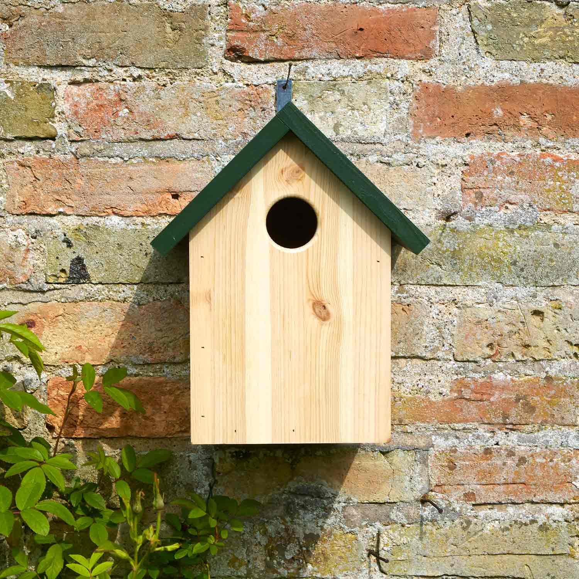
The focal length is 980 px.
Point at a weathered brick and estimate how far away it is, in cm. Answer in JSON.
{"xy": [326, 475], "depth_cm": 102.4}
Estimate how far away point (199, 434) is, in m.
0.887
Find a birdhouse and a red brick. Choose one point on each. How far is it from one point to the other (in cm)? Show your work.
Birdhouse: pixel (290, 292), depth ≈ 88.6 cm
Red brick: pixel (102, 186), depth ≈ 102.6 cm
Difference across the image ≈ 22.6 cm
Depth difference = 102.6 - 88.6 = 14.0 cm
Total distance = √(difference across the image² + depth difference²) = √(22.6² + 14.0²) = 26.6 cm
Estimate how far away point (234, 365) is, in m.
0.887
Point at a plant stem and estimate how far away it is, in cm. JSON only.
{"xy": [64, 419], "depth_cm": 99.5}
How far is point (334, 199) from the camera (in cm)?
89.4
